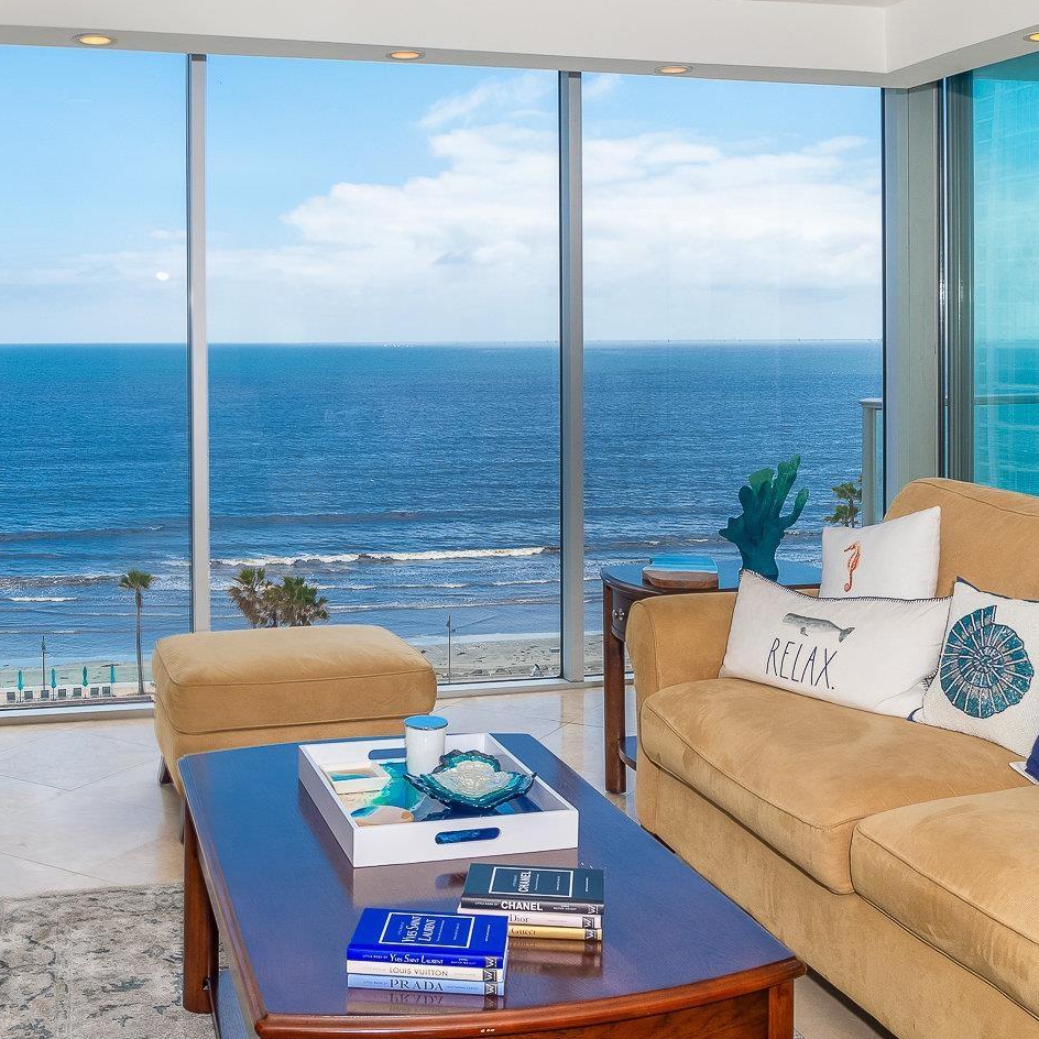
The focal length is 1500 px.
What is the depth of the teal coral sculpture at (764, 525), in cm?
430.9
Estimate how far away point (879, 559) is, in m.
3.598
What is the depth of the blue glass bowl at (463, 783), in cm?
248.6
